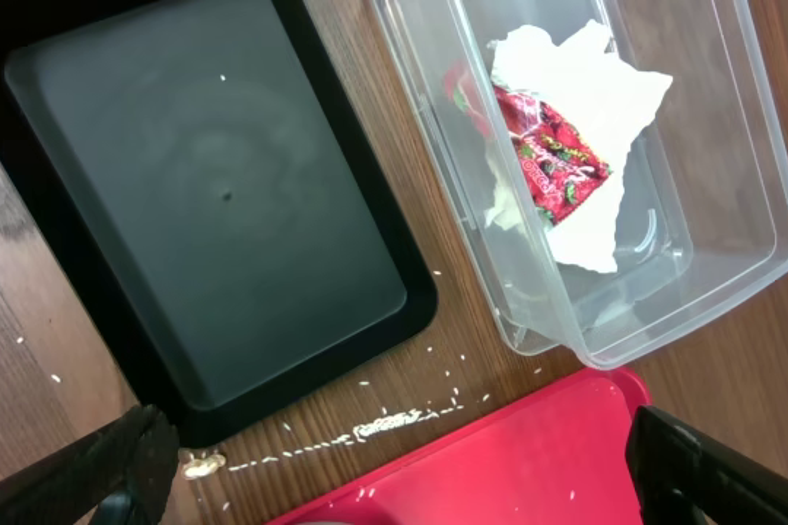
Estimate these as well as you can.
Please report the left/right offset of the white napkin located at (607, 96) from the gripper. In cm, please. 15 centimeters right
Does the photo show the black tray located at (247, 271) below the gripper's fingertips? no
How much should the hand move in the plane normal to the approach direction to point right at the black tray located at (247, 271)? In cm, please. 10 centimeters left and 7 centimeters down
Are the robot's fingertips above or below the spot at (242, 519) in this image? above
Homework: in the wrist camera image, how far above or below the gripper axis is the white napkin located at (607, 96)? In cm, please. 3 centimeters up
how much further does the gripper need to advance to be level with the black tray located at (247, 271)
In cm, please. 21 centimeters
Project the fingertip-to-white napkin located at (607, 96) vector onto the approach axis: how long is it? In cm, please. 29 centimeters
